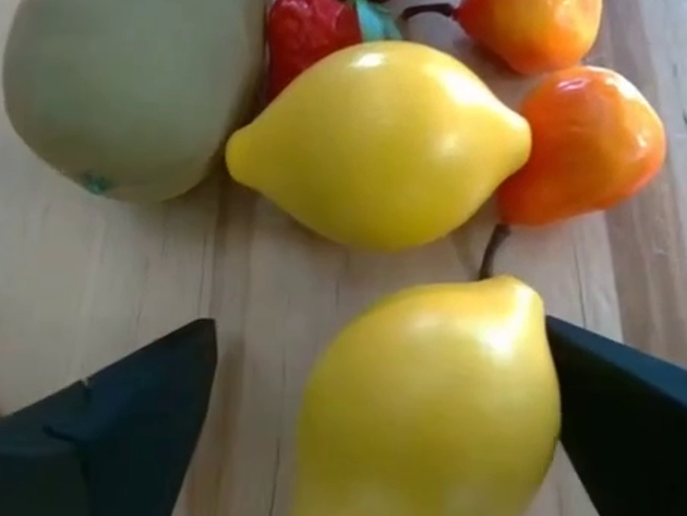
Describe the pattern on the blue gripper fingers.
The fingers are plain black, not blue.
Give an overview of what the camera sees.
Several glossy artificial-looking fruits in yellow, green, red and orange lie on a pale wooden surface. Two dark gripper fingers reach in from the lower left and right, with a yellow fruit between them.
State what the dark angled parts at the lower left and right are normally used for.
Gripping and picking up objects.
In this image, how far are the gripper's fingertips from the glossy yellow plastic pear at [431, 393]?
4.0 centimeters
